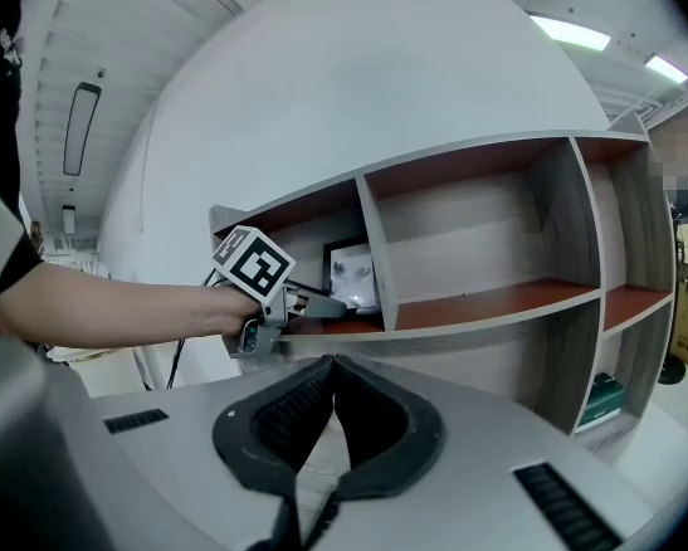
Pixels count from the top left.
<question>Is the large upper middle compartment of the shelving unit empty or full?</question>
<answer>Essentially empty</answer>
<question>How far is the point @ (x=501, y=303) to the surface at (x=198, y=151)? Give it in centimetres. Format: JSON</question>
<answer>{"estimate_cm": 96.3}</answer>
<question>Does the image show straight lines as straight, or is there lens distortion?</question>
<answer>Strong wide-angle (fisheye) distortion</answer>
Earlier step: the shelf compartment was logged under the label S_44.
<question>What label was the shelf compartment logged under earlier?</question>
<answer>S_44</answer>
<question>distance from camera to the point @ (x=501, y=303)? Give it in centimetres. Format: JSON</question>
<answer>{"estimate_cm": 22.5}</answer>
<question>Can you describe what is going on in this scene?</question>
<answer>A person's arm, wearing a device with a black-and-white marker cube, reaches into a compartment of a wooden shelving unit beside a dark-framed picture. The shelves have reddish-brown surfaces and are mostly bare, apart from a green item in a lower compartment. Black gripper jaws are in the foreground, with a plain white wall behind the shelves.</answer>
